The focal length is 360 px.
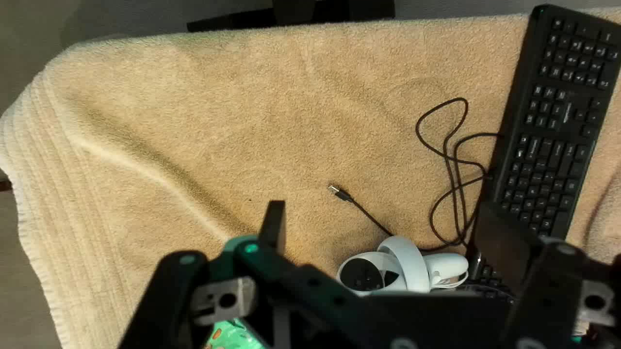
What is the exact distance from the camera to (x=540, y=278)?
0.307 feet

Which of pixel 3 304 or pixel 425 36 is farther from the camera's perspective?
pixel 3 304

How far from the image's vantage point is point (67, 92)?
0.44m

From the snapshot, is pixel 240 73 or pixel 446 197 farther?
pixel 446 197

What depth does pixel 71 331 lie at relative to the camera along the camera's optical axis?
50.0cm

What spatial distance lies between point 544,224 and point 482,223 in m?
0.45

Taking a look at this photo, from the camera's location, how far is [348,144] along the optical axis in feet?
1.57

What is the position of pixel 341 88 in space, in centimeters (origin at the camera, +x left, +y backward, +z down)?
(-3.6, -46.5, -11.5)

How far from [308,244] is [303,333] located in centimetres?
39.7

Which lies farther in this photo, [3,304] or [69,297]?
[3,304]

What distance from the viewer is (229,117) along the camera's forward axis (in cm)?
45.9

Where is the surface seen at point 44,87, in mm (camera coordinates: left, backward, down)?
(333, -442, -110)

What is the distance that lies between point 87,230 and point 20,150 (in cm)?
12.8

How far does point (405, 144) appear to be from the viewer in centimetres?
48.9

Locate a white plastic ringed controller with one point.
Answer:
(410,265)

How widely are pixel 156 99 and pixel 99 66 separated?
0.08 m

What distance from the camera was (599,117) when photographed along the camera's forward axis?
0.50 metres

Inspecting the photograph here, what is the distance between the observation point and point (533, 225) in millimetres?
518
